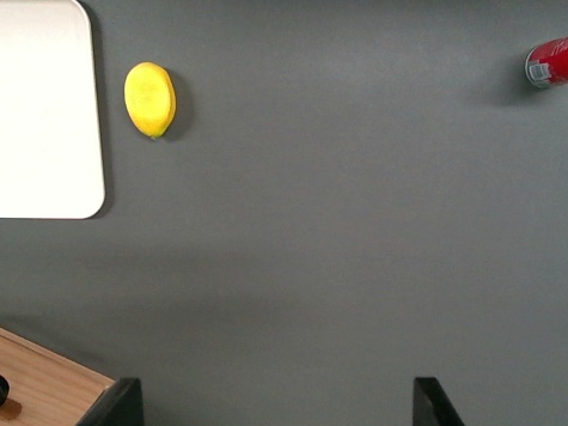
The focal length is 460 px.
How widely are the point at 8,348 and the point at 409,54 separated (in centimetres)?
64.8

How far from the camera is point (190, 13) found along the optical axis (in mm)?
566

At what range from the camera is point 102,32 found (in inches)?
22.56

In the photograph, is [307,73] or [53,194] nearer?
[307,73]

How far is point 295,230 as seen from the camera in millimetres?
611

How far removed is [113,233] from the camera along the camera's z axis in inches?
24.42

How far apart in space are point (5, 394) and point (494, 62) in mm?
700

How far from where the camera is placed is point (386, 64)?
0.57 metres

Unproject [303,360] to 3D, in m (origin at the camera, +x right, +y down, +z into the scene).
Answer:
(0.027, 0.210, 0.647)

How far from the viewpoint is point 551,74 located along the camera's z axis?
0.50 m

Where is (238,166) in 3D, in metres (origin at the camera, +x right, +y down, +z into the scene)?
(-0.058, -0.059, 0.598)

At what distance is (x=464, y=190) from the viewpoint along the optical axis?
1.947 ft

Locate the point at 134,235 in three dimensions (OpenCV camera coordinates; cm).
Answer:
(-19.8, 3.0, 62.0)

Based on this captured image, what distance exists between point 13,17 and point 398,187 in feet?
1.70

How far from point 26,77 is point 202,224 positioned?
281 millimetres

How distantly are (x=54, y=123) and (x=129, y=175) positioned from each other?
111mm

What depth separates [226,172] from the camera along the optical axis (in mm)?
600

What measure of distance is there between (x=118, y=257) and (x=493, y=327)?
0.53m

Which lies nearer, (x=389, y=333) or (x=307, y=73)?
(x=307, y=73)

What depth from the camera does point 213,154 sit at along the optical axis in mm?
596
